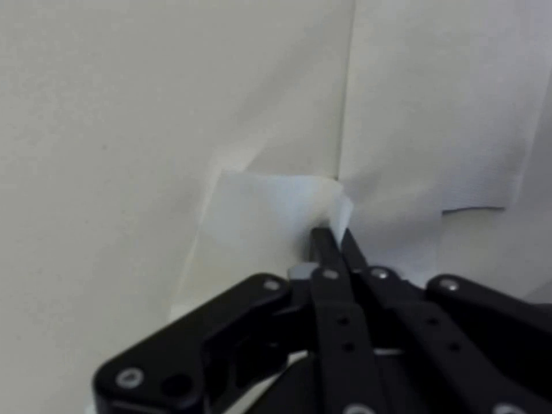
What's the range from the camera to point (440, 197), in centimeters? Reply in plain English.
Point (440, 197) sits about 18.9cm away.
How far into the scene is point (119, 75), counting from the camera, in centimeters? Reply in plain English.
It's roughly 14.1cm from the lens.
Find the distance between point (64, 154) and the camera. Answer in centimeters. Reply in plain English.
14.6cm, roughly.
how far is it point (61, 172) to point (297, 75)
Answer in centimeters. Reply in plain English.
Somewhere around 9.3cm.
